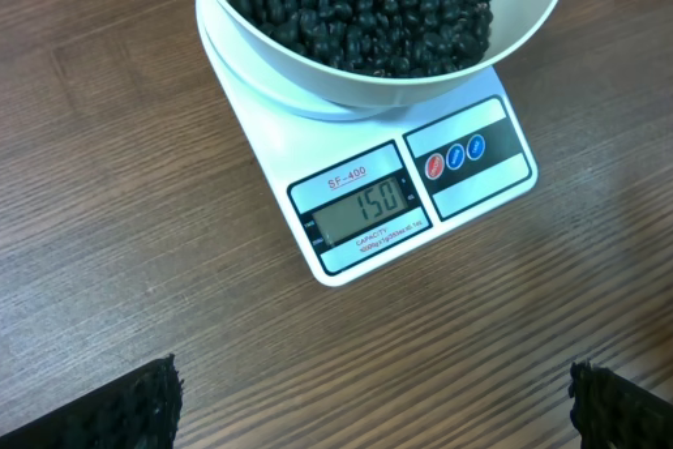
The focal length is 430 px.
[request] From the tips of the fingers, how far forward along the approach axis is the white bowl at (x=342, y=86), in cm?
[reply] 11.3
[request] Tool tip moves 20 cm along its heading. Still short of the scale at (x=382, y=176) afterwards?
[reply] no
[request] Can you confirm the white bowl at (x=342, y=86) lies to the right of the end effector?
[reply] no
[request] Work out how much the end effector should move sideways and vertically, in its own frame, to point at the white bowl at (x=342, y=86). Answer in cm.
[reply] left: 1.8 / up: 5.1
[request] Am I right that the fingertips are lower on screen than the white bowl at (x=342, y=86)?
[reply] yes
